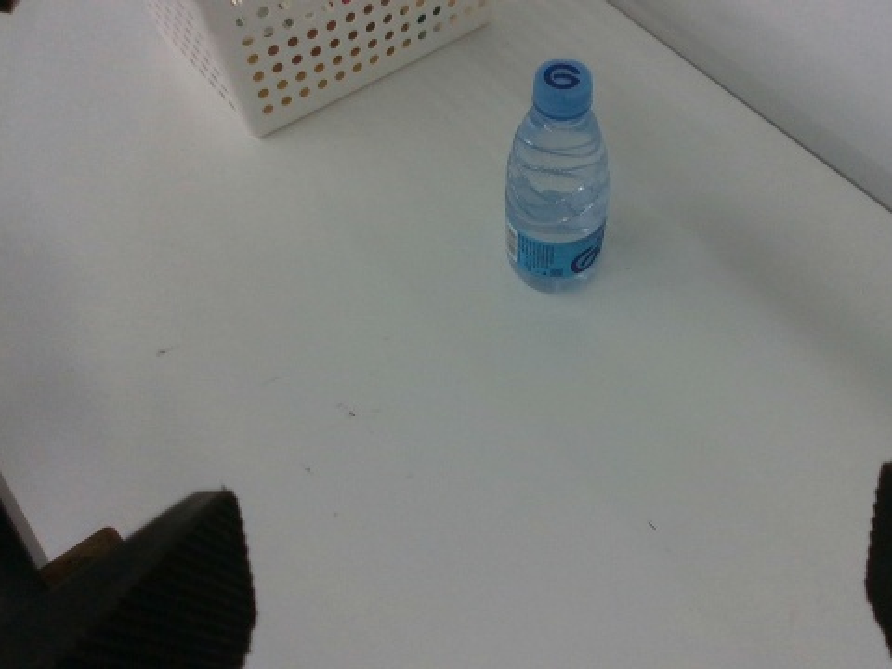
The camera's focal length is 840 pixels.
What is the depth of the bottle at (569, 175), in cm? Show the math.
Actual span ~ 6.1 cm
Opposite edges: (508, 175), (608, 175)
Span in the image = 608 - 508 = 100 px
Depth = focal length * actual span / span in the image = 840 * 6.1 / 100 = 51.2 cm
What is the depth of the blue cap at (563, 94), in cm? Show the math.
Actual span ~ 3.1 cm
Opposite edges: (563, 60), (563, 118)
Span in the image = 118 - 60 = 58 px
Depth = focal length * actual span / span in the image = 840 * 3.1 / 58 = 44.9 cm
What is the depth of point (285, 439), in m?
0.51
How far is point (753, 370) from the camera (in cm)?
54.7
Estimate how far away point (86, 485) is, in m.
0.49
